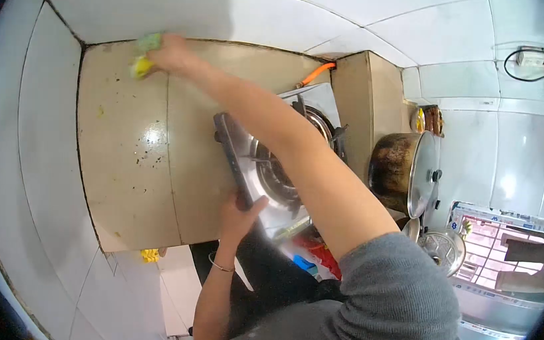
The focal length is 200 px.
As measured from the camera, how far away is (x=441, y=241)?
2.010ft

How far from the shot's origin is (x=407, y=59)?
0.490 metres

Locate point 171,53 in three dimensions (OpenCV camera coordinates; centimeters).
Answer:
(-17.2, -19.2, 27.1)

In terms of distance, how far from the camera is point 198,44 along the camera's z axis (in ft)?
1.306

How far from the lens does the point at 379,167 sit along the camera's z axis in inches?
17.91

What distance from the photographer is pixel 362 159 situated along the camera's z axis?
0.512 meters

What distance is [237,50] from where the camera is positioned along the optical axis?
434 millimetres

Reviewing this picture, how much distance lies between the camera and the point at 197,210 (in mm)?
462

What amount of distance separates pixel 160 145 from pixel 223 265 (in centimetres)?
28.8

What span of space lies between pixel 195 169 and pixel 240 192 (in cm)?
12.1

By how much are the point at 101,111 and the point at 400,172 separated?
689mm

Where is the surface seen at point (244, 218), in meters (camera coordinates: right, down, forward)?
(-0.056, 0.099, 0.407)

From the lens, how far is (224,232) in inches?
15.72

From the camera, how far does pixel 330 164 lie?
21.8 cm

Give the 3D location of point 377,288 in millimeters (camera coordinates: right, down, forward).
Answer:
(87, 101, 133)
